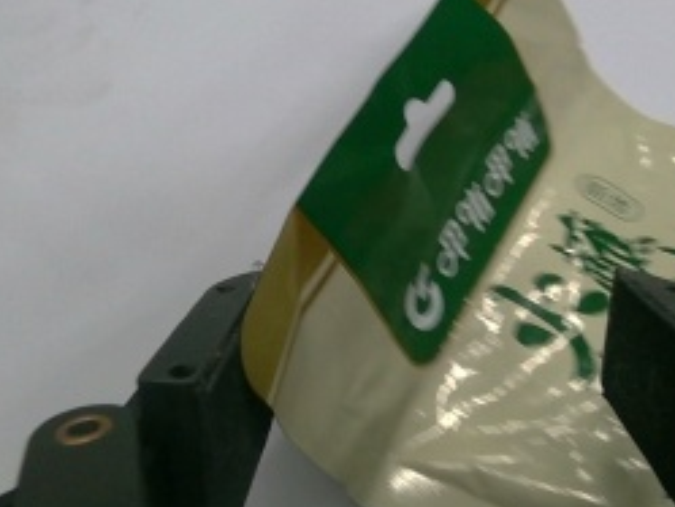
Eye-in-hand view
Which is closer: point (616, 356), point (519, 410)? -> Point (616, 356)
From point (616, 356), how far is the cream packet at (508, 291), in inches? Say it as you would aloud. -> Two inches
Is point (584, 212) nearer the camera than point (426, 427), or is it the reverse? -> Point (426, 427)
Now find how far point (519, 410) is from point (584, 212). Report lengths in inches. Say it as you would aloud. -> Two inches
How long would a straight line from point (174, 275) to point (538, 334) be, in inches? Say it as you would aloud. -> Three inches
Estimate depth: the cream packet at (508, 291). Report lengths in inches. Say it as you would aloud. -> Five inches
